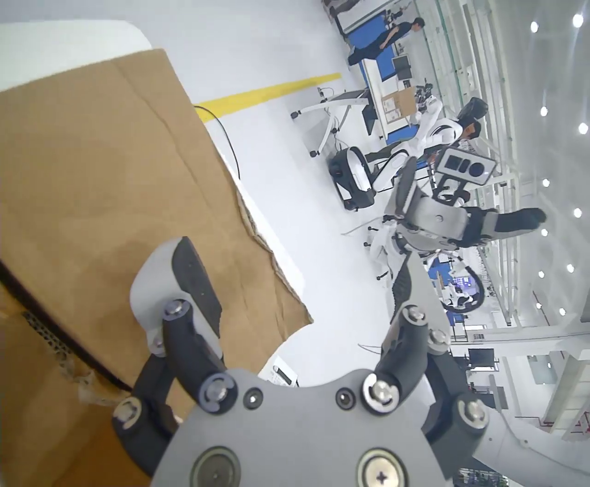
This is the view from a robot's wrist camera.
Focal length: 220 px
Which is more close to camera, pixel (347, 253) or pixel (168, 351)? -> pixel (168, 351)
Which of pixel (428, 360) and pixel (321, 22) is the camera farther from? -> pixel (321, 22)
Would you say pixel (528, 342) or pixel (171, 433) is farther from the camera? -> pixel (528, 342)
